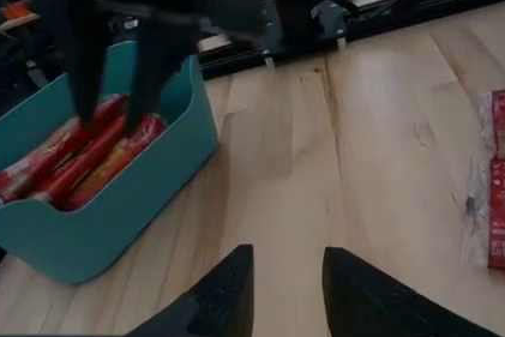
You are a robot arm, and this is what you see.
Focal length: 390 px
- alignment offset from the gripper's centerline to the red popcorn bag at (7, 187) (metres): left: 0.239, down: 0.054
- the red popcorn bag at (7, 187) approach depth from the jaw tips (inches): 9.2
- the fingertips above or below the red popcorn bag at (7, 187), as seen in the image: below
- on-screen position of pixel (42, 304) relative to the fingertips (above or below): below
